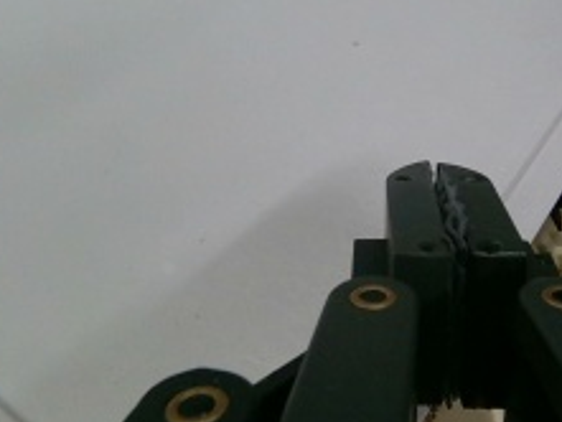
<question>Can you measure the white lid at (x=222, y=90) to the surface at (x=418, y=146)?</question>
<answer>approx 4.5 cm</answer>
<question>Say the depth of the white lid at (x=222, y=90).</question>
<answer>About 12.6 cm from the camera.</answer>
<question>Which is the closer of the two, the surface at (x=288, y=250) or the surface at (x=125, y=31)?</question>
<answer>The surface at (x=288, y=250) is the nearer one.</answer>
